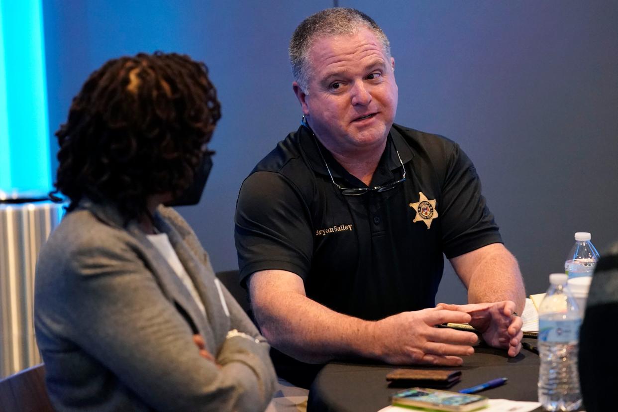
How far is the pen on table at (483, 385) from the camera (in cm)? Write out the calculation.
Edges: (462, 393), (507, 379)
Physical span ≈ 10.0 cm
Span in pixels = √((507 − 462)² + (393 − 379)²) = 47 px
Focal length ≈ 2770 px
Depth = focal length × physical span / span in pixels = 2770 × 10.0 / 47 = 589.4 cm
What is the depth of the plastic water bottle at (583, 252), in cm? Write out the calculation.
Edges: (587, 232), (572, 278)
Physical span ≈ 11.4 cm
Span in pixels = √((587 − 572)² + (278 − 232)²) = 48 px
Depth = focal length × physical span / span in pixels = 2770 × 11.4 / 48 = 657.9 cm
